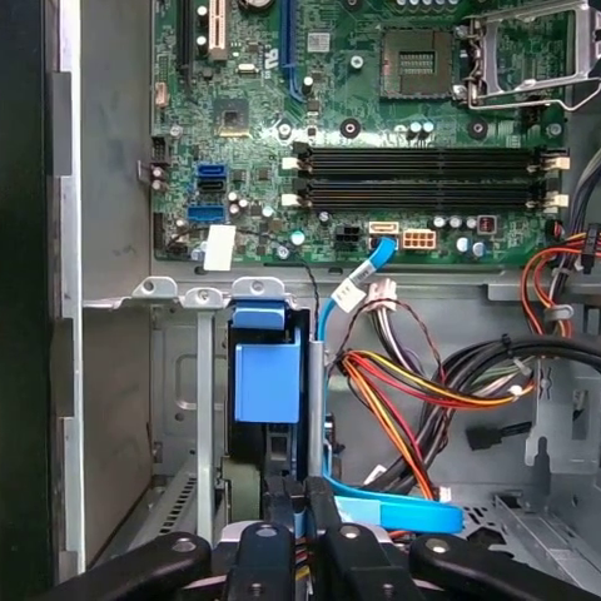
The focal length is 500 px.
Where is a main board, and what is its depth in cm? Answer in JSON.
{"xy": [314, 125], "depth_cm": 29.9}
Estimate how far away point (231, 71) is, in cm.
30.0
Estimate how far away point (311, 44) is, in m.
0.297
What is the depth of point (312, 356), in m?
0.174
